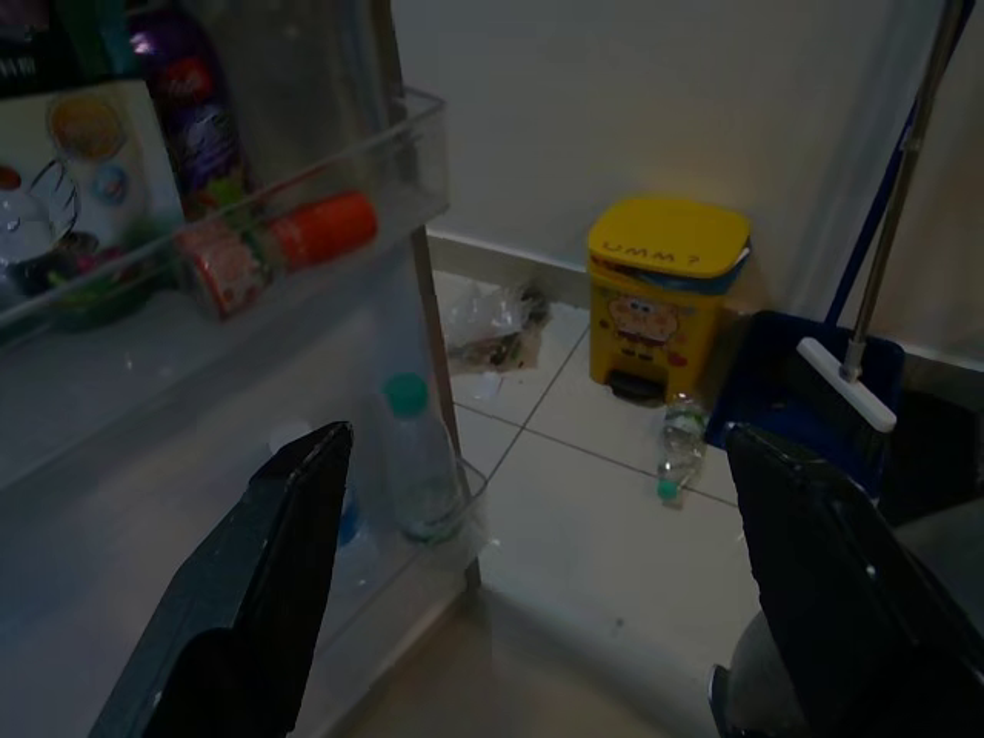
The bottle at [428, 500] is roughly 5.0 centimeters across.
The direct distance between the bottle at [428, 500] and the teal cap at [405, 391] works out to 10.7 centimeters.
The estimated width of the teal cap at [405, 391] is 2.9 centimeters.
